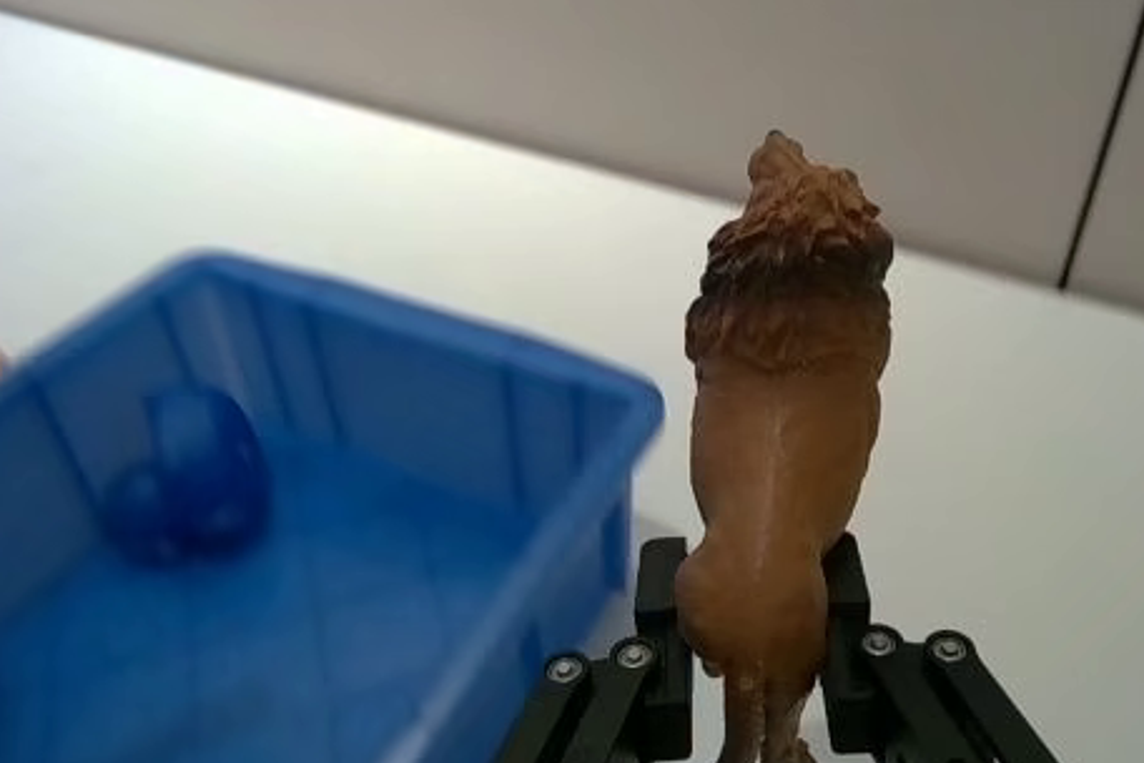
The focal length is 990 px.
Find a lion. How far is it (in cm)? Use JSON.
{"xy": [773, 442], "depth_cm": 15.7}
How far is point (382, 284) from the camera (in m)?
0.450
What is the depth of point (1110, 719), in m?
0.294
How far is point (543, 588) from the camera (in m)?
0.238
